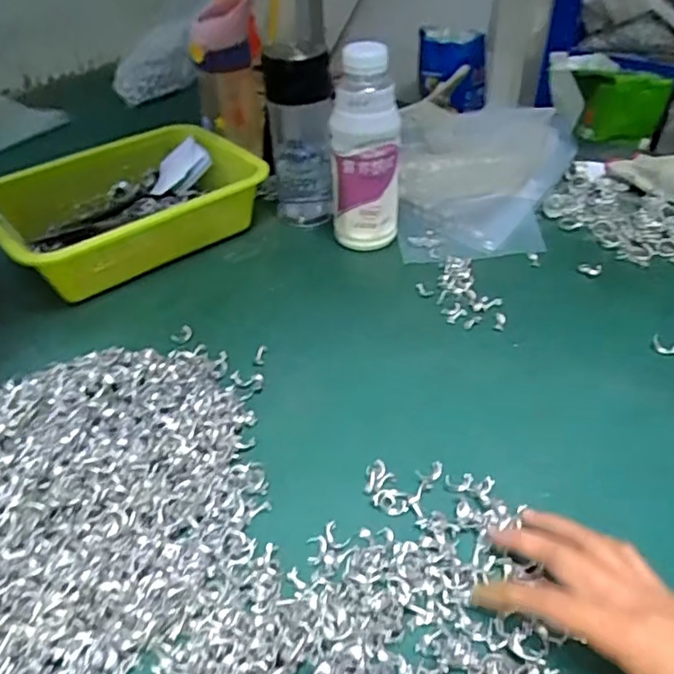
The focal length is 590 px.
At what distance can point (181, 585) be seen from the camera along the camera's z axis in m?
0.349

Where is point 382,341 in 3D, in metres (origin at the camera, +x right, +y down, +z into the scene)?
(0.041, 0.004, 0.533)

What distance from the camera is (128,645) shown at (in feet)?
1.066

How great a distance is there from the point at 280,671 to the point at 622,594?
0.585 feet

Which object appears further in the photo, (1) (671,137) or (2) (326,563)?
(1) (671,137)

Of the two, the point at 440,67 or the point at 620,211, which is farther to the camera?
the point at 440,67

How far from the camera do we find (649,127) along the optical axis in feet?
4.920

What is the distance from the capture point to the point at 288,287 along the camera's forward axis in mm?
574

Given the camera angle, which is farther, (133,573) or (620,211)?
(620,211)

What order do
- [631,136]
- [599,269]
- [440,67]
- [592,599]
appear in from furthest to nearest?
[440,67] > [631,136] > [599,269] > [592,599]

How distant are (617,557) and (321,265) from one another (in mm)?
382

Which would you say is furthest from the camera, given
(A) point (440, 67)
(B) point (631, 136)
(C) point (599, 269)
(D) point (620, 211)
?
(A) point (440, 67)

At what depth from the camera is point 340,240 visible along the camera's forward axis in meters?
0.637

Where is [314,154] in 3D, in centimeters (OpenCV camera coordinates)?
(-2.3, -18.8, 60.8)

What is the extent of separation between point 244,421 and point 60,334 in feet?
0.733

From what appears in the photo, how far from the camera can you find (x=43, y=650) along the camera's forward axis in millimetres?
314

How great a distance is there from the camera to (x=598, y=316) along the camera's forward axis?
0.539 m

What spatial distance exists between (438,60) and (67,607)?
1.957m

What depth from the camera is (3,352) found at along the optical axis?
53.9cm

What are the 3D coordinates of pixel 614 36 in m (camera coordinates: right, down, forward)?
(0.800, -0.866, 1.705)

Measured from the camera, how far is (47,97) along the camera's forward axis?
937 millimetres

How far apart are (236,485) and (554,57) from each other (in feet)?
6.070

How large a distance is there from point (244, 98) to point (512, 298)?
429mm
